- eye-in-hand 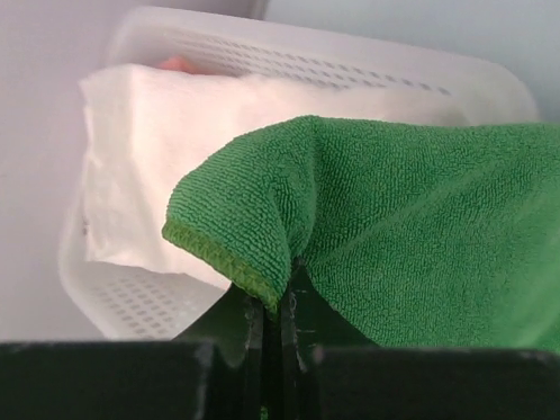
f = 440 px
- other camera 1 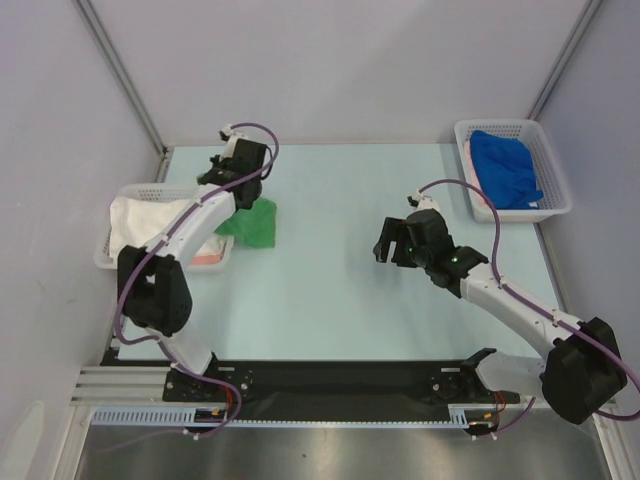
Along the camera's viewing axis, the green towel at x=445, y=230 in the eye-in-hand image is 171 mm out.
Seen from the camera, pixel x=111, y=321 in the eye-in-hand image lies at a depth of 375 mm.
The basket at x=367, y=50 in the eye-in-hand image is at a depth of 260 mm.
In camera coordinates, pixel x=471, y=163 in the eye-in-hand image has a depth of 170 mm.
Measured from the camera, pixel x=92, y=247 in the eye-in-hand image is 412 mm away.
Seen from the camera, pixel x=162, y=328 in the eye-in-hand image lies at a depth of 370 mm.
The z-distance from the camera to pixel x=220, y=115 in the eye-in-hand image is 350 mm.
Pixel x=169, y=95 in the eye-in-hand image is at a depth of 362 mm.
